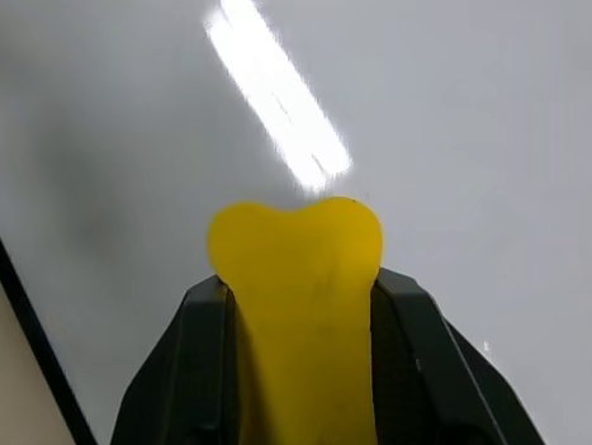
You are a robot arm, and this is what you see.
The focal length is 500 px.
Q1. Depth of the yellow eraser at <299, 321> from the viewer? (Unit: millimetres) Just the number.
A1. 87

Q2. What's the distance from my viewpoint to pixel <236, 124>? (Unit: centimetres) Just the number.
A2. 12.9

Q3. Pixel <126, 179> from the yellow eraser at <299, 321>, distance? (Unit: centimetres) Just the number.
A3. 6.5

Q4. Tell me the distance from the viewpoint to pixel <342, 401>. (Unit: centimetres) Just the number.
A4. 8.4

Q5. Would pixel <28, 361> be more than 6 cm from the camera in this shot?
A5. Yes

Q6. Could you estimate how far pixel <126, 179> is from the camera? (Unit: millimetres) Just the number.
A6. 126

